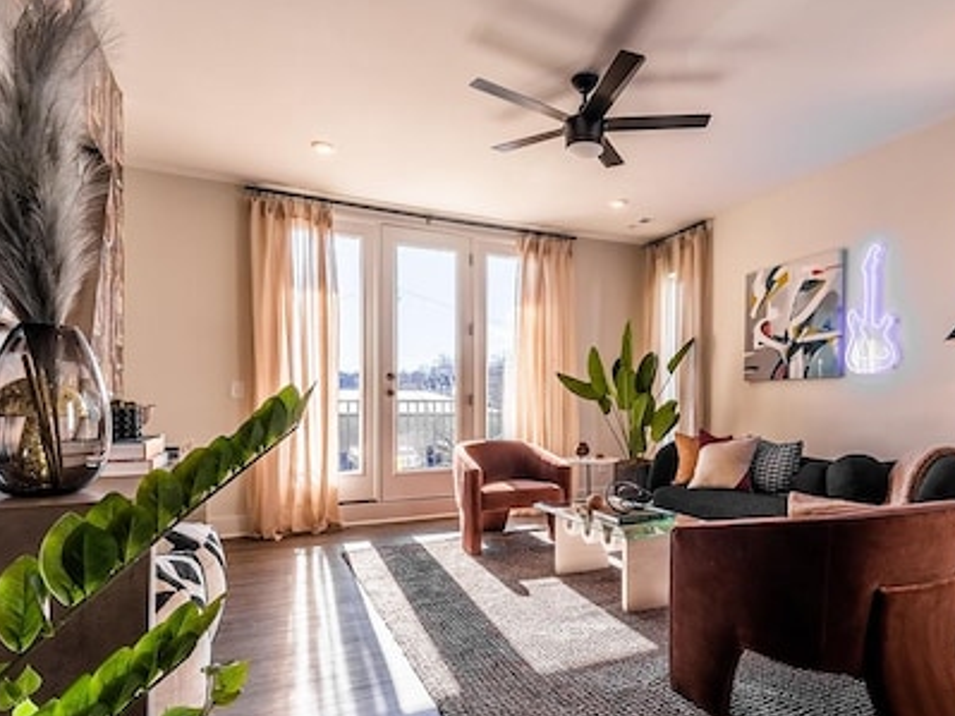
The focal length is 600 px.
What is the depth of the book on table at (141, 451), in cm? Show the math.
Endpoints: (106, 463), (167, 454)
Real span ≈ 18.9 cm
Span in pixels = √((167 - 106)² + (463 - 454)²) = 62 px
Depth = focal length × real span / span in pixels = 600 × 18.9 / 62 = 182.9 cm
